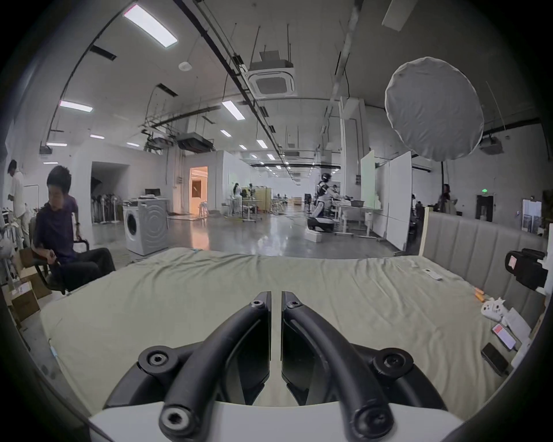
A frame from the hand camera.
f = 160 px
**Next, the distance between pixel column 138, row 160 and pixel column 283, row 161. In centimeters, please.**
649.5

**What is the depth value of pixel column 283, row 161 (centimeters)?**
724.7

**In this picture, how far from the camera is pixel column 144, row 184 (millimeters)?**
5343

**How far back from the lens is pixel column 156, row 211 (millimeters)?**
2123

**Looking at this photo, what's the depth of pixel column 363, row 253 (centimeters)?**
251.1

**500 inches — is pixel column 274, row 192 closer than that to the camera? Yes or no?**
Yes

